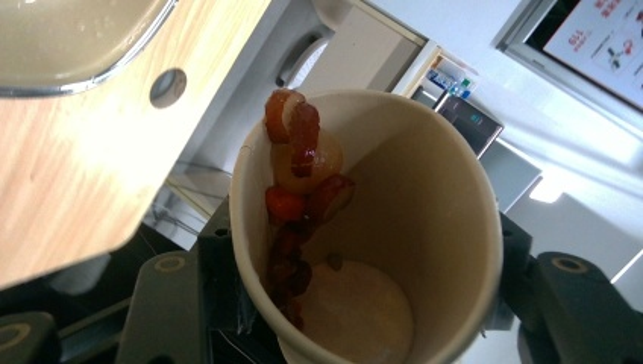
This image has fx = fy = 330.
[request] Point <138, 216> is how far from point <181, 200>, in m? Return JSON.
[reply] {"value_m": 1.37}
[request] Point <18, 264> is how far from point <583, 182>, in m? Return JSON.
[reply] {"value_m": 2.08}
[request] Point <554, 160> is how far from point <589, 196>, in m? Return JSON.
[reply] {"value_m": 0.37}
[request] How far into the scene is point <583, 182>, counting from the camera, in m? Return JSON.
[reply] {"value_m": 1.63}
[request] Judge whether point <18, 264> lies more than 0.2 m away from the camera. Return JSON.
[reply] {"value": true}
